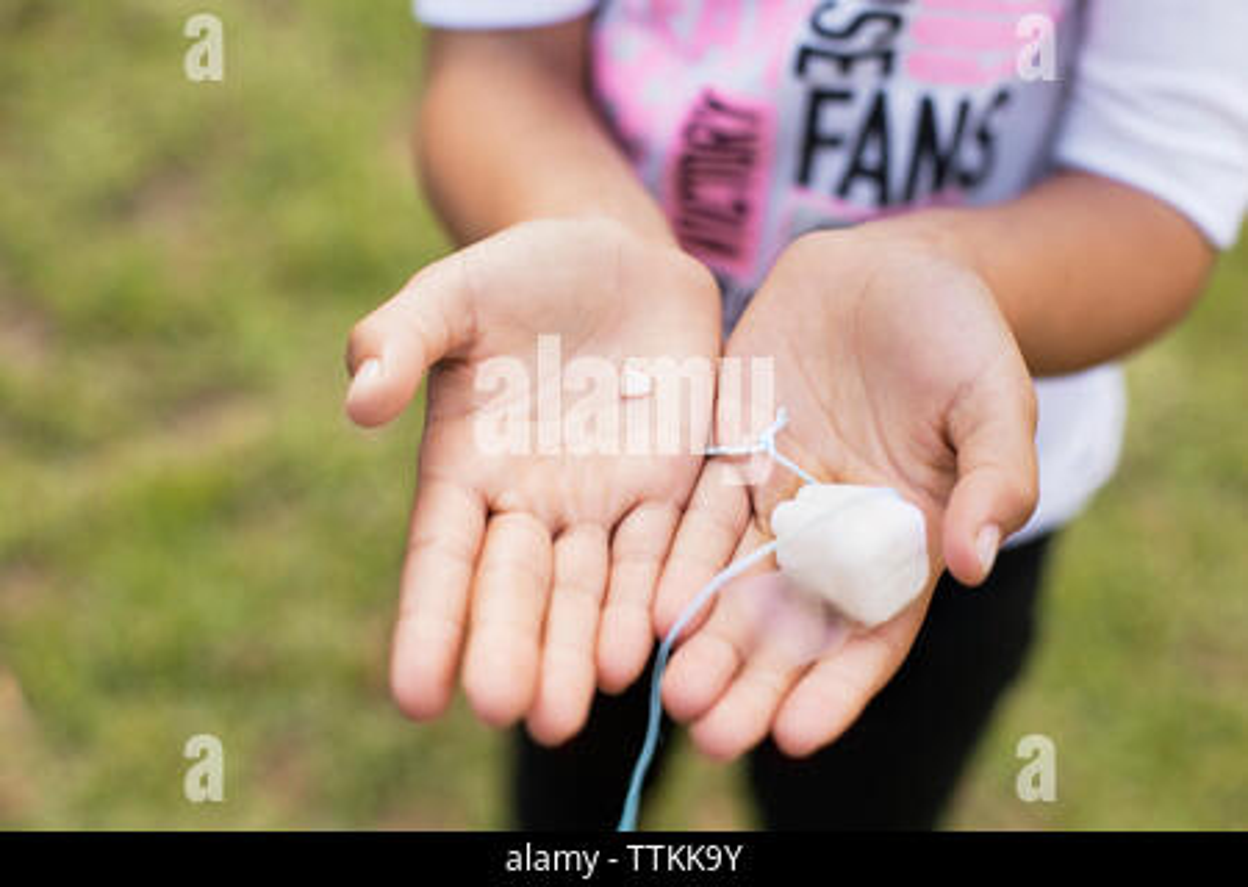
Q: Guess how far the small white object located at (x=852, y=550) is from the lens. Measure in cm.
A: Looks like 54.9 cm.
Q: Could you check if the blue string is closer to the camera than 30 cm?
A: no
Q: distance from camera to pixel (x=1235, y=18) (cm)?
A: Close to 57.6 cm.
Q: Give the depth of pixel (x=844, y=56) relative to the camera. Measure in cm.
A: It's roughly 57.9 cm from the lens.
Q: Give me the range from the camera to pixel (x=425, y=336). Measure in cm.
A: 54.3 cm.
Q: Distance, the small white object located at (x=852, y=550) to the blue string located at (x=686, y=619) (cm)?
A: Estimated: 4.9 cm.
Q: camera to pixel (x=1082, y=106) distance pls
Measure in cm.
A: Pixel (x=1082, y=106) sits about 60.1 cm away.
